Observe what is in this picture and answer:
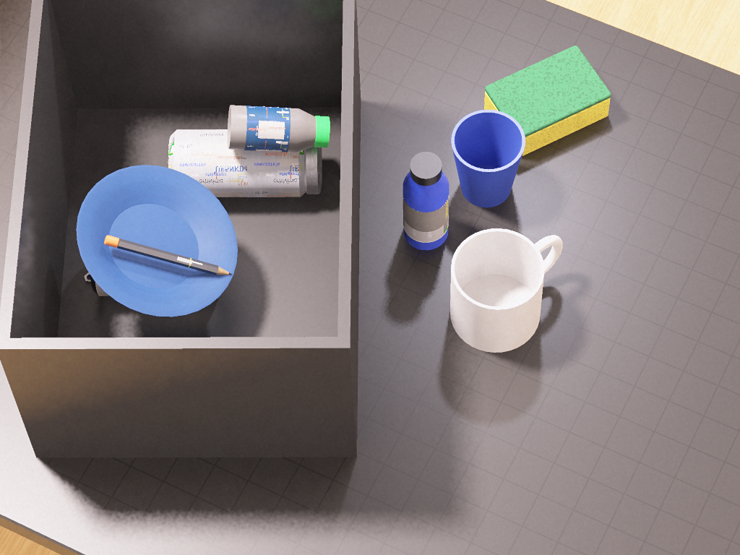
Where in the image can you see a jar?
[243,166]

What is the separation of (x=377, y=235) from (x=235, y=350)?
34.2 cm

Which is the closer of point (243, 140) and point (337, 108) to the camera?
point (243, 140)

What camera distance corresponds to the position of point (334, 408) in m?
1.946

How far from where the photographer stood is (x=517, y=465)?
202.8 centimetres

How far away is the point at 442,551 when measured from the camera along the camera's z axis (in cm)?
198.8

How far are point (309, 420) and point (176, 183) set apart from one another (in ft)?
0.901

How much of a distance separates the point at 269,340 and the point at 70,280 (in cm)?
35.4

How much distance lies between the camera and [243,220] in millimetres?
2161

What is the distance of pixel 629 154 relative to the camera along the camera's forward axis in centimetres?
219.3

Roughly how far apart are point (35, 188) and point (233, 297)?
9.41 inches

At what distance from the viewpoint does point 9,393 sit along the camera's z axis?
2.076 meters

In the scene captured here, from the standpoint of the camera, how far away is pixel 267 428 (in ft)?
6.508

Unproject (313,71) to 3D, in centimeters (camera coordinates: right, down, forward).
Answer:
(-5.6, -20.5, 216.9)

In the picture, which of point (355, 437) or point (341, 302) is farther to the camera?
point (355, 437)

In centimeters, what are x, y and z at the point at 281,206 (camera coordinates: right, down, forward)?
(-8.8, -7.1, 216.8)

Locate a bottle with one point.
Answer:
[275, 129]

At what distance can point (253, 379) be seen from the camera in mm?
1896

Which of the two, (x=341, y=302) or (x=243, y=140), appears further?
(x=243, y=140)
